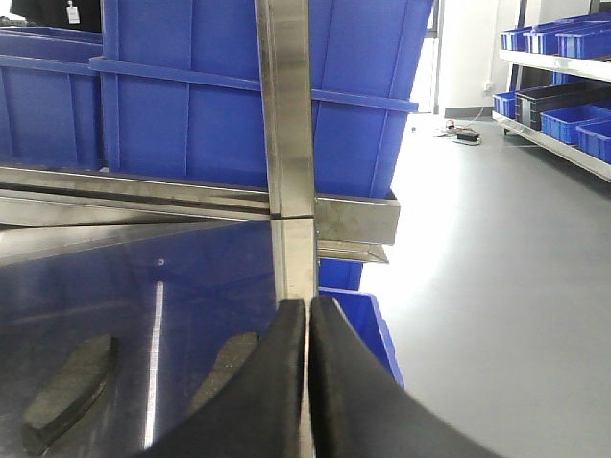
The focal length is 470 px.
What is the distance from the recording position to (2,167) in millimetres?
669

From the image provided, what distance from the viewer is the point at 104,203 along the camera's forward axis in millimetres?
668

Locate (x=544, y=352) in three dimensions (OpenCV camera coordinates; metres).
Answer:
(0.858, 0.445, 1.728)

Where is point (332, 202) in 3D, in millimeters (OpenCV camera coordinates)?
(41, -40, 706)

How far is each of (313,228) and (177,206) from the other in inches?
8.22

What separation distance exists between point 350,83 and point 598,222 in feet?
8.52

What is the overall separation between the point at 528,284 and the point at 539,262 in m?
0.25

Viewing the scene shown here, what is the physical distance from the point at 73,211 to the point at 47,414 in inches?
15.64

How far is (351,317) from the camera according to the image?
4.188 ft

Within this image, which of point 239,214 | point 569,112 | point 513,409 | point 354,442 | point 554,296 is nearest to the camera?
point 354,442

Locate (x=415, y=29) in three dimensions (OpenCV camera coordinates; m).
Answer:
(0.154, -0.280, 0.656)

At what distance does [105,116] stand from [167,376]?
472mm

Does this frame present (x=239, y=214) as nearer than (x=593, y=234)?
Yes

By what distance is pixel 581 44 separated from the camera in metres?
3.16

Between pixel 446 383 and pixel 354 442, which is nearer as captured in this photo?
pixel 354 442

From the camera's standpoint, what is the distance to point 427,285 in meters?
2.19

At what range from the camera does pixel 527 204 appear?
9.890 feet

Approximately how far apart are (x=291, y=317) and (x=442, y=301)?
2.06 meters

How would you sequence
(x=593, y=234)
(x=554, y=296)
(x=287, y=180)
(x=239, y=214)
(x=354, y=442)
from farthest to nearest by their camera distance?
(x=593, y=234)
(x=554, y=296)
(x=239, y=214)
(x=287, y=180)
(x=354, y=442)

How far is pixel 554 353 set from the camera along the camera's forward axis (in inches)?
67.69

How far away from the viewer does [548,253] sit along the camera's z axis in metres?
2.41

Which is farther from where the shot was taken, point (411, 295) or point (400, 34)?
point (411, 295)

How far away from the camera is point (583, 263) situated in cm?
230.3
